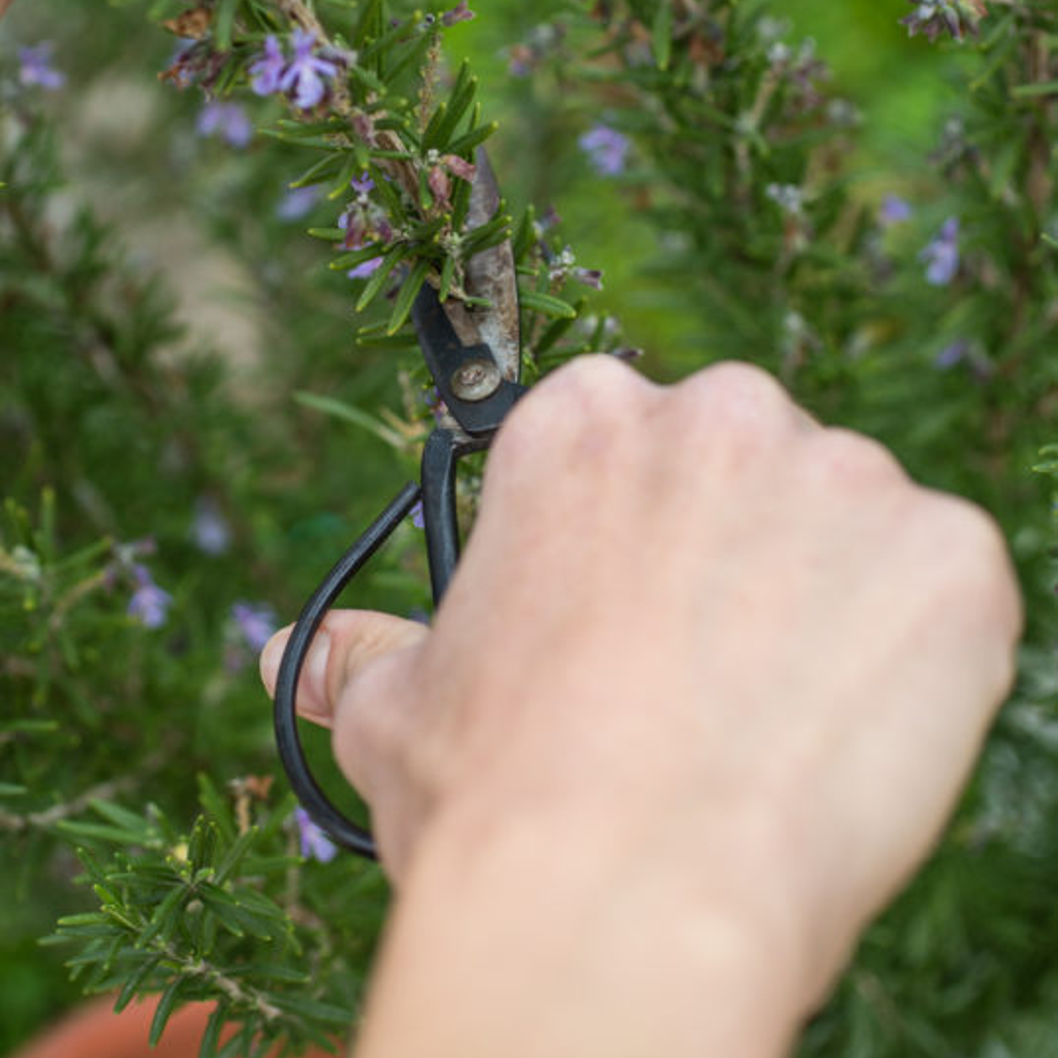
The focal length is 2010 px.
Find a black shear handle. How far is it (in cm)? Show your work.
Pixel: (327, 598)
Edges: (299, 799), (445, 429)
Apparent size = sqrt((445 - 299)**2 + (799 - 429)**2) = 398 px
Actual size ~ 7.5 cm
Distance = focal length * actual size / apparent size = 2010 * 7.5 / 398 = 37.9 cm
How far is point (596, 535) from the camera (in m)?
0.33
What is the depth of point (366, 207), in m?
0.38
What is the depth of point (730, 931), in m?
0.29
